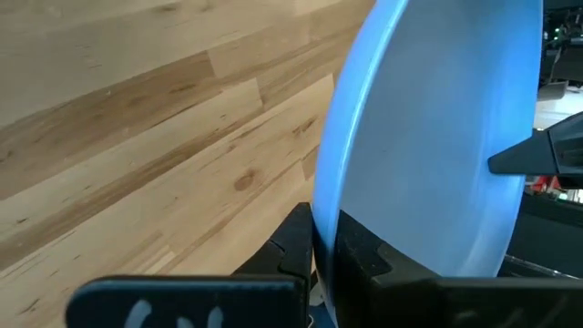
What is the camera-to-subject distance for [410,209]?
15.5cm

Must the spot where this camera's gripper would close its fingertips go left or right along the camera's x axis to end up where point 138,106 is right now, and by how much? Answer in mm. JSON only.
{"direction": "left", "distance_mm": 141}

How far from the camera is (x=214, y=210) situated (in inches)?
13.09

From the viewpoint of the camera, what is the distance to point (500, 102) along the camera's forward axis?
191 millimetres

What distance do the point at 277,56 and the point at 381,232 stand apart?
274 millimetres

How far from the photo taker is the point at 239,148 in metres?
0.339

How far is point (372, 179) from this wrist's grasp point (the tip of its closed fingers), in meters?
0.031

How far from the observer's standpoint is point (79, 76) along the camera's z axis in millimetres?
212

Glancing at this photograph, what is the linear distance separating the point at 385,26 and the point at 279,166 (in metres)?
0.324

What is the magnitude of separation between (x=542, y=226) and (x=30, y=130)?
73.7cm

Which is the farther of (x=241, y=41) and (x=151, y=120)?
(x=241, y=41)

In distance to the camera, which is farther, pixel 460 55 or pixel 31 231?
pixel 31 231

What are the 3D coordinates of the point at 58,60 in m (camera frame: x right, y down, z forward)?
(-0.162, -0.073, 0.201)

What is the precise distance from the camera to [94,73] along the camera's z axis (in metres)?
0.218

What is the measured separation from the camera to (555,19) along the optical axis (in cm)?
126.3

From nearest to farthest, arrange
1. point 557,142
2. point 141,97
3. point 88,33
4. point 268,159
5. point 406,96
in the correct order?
1. point 406,96
2. point 557,142
3. point 88,33
4. point 141,97
5. point 268,159

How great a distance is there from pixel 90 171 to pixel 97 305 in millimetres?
240

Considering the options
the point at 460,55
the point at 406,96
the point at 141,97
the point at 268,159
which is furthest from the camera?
the point at 268,159

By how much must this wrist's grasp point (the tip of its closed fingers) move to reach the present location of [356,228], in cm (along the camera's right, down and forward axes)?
(0.8, -0.2, -2.6)

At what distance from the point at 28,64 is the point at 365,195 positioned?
0.747 ft

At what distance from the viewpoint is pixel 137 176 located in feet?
0.850

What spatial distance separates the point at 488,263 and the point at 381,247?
171mm

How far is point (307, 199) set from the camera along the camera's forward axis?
0.464m

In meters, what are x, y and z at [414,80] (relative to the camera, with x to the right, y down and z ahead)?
(0.052, -0.037, 0.126)

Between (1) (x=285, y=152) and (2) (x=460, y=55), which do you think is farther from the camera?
(1) (x=285, y=152)

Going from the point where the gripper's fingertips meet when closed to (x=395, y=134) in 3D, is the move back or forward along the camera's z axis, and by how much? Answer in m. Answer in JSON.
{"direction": "forward", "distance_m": 0.020}

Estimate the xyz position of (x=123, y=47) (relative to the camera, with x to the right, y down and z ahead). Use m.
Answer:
(-0.133, -0.093, 0.228)
